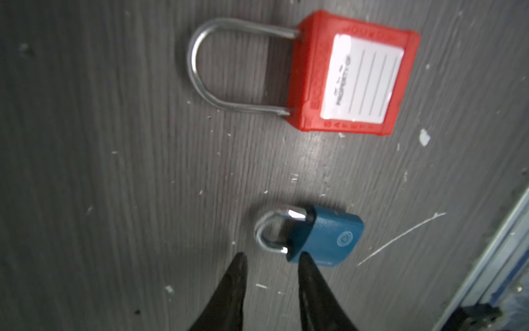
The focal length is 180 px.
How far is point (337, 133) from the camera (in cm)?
10.0
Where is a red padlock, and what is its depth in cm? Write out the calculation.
Position in the image: (353, 58)
Edges: (190, 42), (404, 91)
Apparent size = √((404 − 190)² + (91 − 42)²) = 220 px
True size ≈ 8.6 cm
Depth = focal length × true size ÷ apparent size = 180 × 8.6 ÷ 220 = 7.0 cm
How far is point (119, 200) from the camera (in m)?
0.087
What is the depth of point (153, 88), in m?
0.075
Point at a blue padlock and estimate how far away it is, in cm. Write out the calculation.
Position in the image: (326, 233)
Edges: (255, 228), (358, 240)
Apparent size = √((358 − 255)² + (240 − 228)²) = 104 px
True size ≈ 6.2 cm
Depth = focal length × true size ÷ apparent size = 180 × 6.2 ÷ 104 = 10.7 cm
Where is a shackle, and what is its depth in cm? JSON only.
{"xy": [215, 24], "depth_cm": 6.7}
